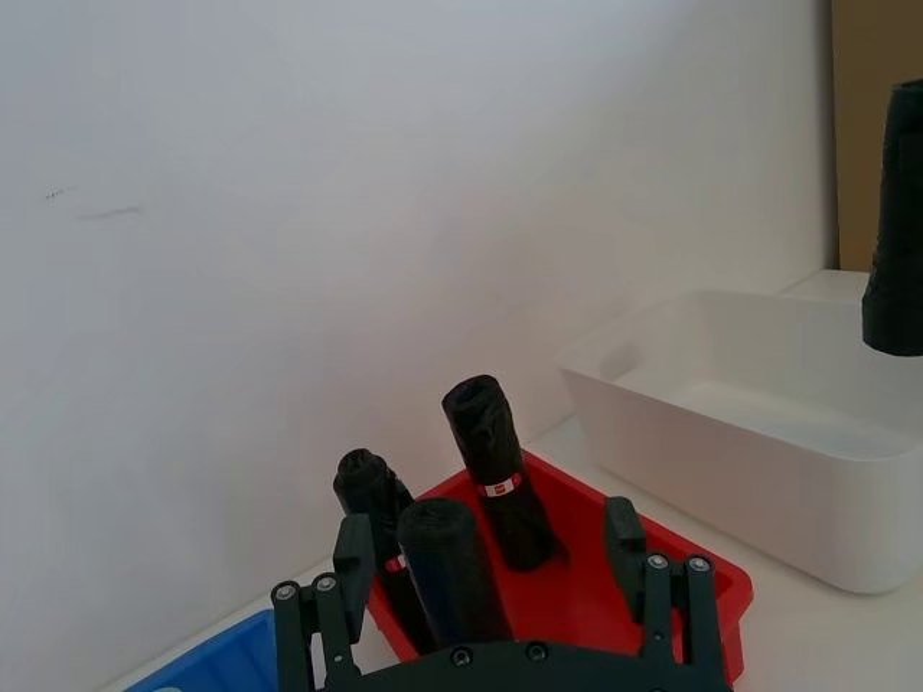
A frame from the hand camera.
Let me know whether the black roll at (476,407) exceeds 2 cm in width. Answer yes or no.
yes
